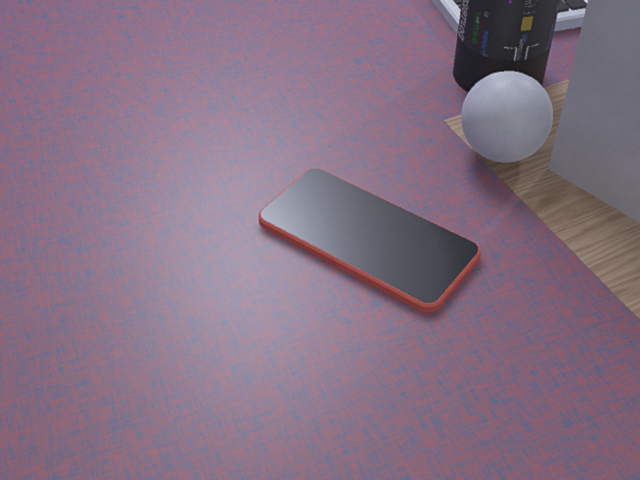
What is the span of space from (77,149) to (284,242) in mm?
189

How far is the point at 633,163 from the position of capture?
0.631 m

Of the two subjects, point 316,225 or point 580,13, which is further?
point 580,13

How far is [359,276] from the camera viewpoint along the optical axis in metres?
0.611

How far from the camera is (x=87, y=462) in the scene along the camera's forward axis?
0.515m

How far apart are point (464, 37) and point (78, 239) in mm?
339

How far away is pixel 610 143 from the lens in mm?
638

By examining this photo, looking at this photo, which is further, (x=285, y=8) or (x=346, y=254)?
(x=285, y=8)

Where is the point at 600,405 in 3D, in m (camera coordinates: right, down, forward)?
(0.165, 0.097, 0.544)

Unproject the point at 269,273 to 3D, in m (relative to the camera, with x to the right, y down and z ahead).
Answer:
(-0.034, 0.022, 0.618)

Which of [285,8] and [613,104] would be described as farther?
[285,8]

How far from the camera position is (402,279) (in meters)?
0.603

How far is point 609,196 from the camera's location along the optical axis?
0.662 metres

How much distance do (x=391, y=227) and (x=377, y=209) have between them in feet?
0.066

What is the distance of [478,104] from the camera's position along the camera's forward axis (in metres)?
0.663

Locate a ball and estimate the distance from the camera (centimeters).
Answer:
(507, 116), 65.2 centimeters

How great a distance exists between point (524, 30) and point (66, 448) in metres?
0.448

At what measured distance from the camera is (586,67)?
0.621 m
